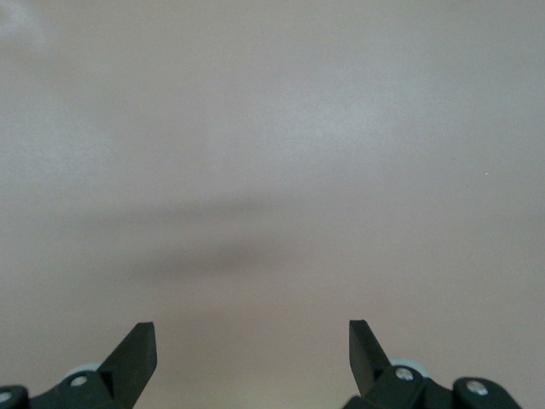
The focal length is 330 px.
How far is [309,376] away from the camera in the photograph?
667 millimetres

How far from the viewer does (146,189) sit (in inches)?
24.37

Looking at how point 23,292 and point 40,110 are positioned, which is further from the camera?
point 23,292

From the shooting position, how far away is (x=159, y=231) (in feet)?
2.069

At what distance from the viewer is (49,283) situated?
0.654 meters

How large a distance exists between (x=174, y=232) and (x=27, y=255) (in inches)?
11.86

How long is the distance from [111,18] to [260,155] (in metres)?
0.353

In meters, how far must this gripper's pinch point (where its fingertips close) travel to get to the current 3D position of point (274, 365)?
0.567

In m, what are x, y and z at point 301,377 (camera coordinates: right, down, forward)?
(0.055, 0.349, 0.668)

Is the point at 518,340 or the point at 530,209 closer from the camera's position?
the point at 530,209

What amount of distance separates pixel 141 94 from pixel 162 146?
100 millimetres

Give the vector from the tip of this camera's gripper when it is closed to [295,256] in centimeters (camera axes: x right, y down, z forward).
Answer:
(5.1, 3.6, 46.5)

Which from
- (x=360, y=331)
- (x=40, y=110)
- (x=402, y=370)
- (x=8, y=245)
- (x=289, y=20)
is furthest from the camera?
(x=8, y=245)

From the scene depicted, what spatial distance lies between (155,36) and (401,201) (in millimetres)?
532

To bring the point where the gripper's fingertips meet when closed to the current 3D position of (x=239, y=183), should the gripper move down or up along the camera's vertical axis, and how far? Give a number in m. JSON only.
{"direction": "up", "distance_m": 0.101}

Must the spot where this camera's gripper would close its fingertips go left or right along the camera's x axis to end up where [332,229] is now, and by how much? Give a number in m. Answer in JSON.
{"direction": "right", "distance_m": 0.119}

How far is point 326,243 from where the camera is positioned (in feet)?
2.045

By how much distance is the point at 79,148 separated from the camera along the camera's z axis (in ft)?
2.005

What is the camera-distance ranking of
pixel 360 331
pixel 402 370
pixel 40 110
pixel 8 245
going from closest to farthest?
pixel 402 370, pixel 360 331, pixel 40 110, pixel 8 245

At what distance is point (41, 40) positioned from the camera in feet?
1.914

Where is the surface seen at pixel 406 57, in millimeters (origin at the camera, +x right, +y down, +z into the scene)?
(229, -258, 568)

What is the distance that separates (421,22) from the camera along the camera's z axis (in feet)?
1.832

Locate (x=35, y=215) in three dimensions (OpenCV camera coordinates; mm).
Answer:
(-465, 18, 633)

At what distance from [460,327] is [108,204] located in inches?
28.46

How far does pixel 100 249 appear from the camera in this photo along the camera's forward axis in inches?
25.21

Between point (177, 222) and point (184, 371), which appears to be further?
point (184, 371)

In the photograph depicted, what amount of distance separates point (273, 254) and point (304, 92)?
11.89 inches
